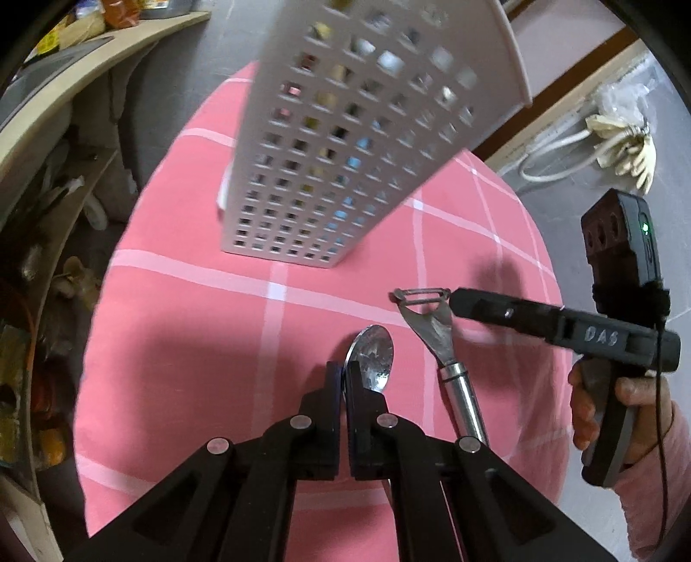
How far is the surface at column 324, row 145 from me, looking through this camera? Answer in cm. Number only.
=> 7
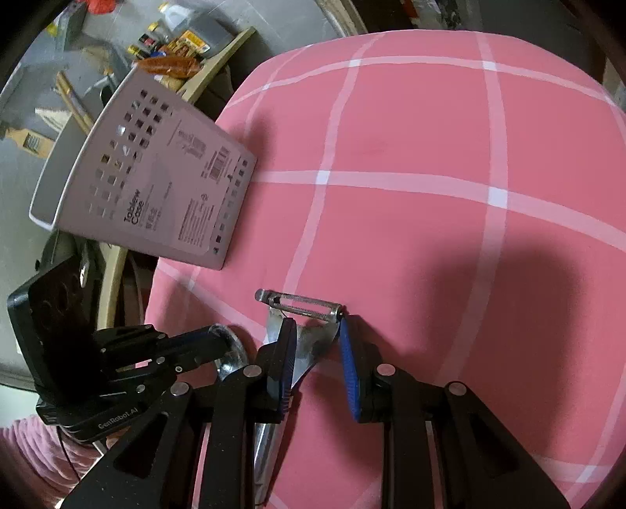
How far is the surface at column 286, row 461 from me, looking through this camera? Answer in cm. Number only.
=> 12
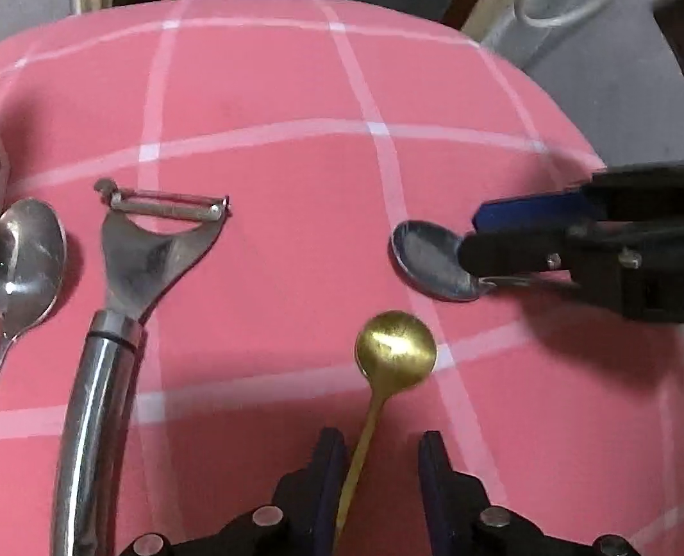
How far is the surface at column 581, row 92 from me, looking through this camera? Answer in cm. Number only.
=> 58
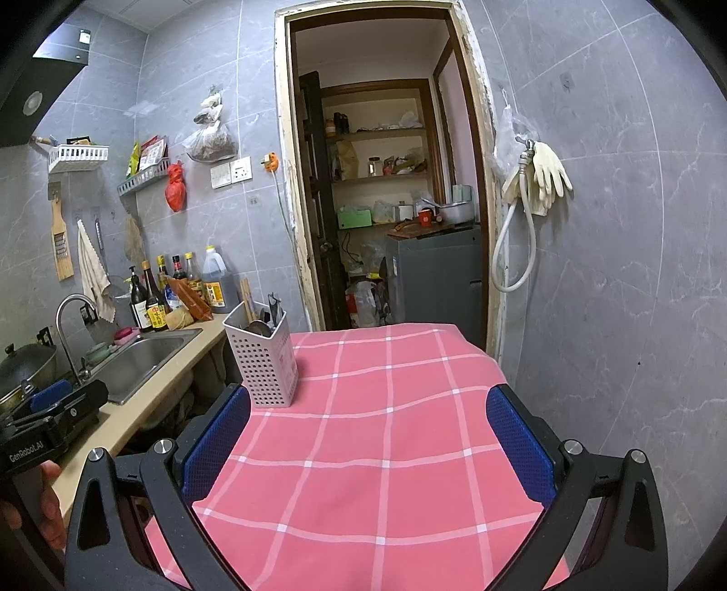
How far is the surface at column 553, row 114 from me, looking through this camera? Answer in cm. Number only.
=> 52
